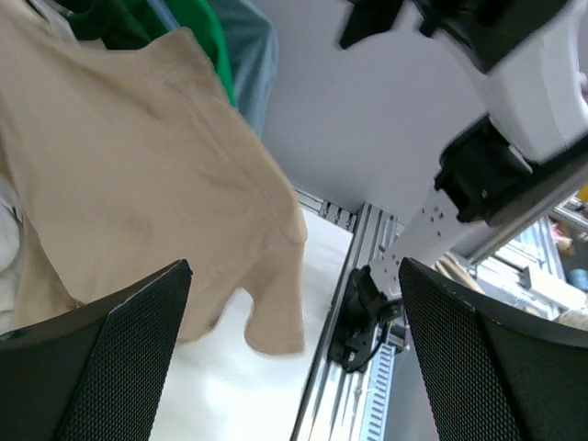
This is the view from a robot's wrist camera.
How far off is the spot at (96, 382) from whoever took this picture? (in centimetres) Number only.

8.1

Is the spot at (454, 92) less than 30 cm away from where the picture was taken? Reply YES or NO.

NO

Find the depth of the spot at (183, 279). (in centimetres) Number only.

14.3

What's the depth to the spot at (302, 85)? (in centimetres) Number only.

72.3

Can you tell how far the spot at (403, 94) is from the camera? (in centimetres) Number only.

67.1

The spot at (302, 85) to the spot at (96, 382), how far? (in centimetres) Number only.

71.6

